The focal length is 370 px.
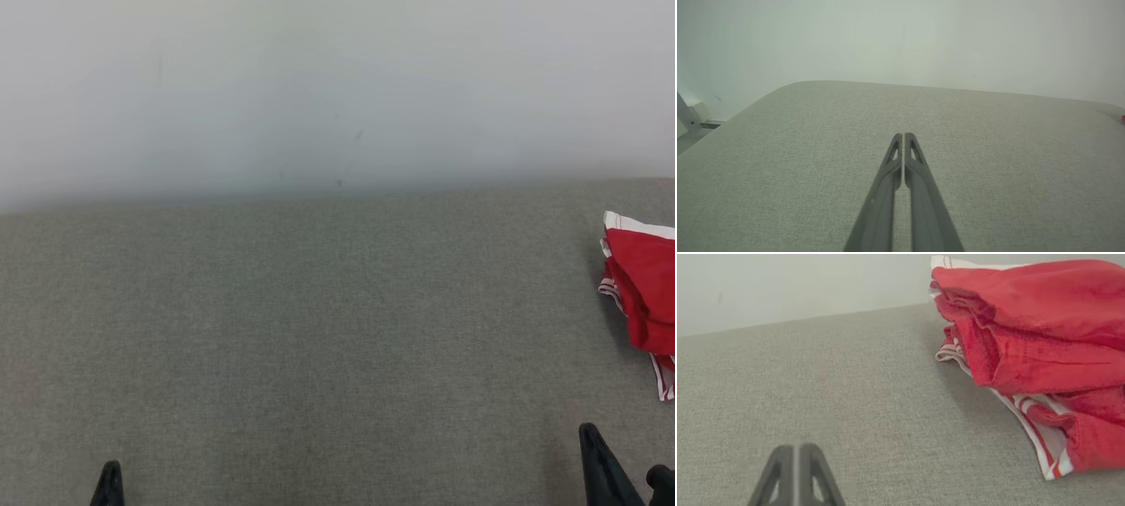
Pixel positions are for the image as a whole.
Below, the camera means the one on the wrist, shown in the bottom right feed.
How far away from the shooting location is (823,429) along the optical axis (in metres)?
0.251

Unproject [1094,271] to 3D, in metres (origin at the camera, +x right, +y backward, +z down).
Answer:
(0.132, -0.305, -0.073)

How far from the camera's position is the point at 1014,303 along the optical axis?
247 millimetres

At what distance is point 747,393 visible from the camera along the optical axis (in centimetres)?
28.6

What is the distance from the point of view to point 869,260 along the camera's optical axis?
0.616 metres

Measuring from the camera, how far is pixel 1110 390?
0.229 meters

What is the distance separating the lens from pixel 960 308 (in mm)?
290

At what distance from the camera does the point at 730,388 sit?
0.965 ft

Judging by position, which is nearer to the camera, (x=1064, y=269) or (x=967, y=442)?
(x=967, y=442)

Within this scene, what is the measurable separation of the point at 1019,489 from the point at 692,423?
22.6 cm

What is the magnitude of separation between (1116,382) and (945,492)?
0.106 metres

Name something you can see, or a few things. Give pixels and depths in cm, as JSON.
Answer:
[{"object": "garment", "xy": [1078, 351], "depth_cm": 23.9}]

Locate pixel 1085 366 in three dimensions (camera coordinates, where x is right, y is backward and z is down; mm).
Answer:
(100, -232, -6)

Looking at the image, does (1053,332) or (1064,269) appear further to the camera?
(1064,269)

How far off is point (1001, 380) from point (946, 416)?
0.055 meters

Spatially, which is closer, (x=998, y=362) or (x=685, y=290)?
(x=998, y=362)

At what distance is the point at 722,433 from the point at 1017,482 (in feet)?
0.643

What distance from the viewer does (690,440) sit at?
233 millimetres
